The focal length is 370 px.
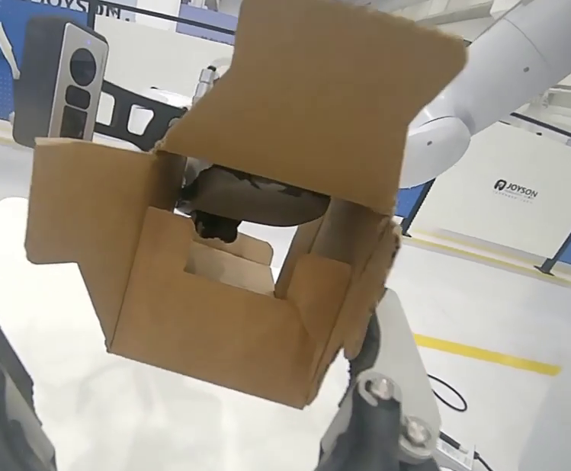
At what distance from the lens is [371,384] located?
0.287 feet

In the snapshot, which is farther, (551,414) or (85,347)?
(551,414)

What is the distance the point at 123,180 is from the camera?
10.3 cm

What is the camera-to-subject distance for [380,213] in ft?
0.400

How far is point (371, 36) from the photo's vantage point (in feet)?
0.244

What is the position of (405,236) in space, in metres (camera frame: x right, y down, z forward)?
(1.054, 0.021, 3.677)

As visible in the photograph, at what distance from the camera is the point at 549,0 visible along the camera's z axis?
409mm

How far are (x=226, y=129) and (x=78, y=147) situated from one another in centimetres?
4.0

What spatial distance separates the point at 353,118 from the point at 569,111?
5424 millimetres

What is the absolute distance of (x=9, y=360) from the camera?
2.88 inches

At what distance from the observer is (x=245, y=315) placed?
0.419 ft

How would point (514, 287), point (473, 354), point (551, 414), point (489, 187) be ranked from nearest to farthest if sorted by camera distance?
1. point (551, 414)
2. point (473, 354)
3. point (514, 287)
4. point (489, 187)

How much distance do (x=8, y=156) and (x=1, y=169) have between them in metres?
0.329

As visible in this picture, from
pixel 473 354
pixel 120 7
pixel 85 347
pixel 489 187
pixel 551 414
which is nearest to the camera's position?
pixel 85 347

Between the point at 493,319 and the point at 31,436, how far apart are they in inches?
112.89

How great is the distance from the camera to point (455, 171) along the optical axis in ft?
11.697

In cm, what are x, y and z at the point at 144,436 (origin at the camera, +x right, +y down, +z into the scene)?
(-12.6, 18.8, 30.5)

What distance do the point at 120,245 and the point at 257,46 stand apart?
70mm

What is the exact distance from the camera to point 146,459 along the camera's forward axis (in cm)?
28.6

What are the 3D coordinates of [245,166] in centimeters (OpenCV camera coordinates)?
(-1.2, -2.0, 11.1)

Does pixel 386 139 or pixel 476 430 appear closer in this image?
pixel 386 139

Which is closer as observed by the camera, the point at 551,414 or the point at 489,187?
the point at 551,414

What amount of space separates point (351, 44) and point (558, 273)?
4.639m
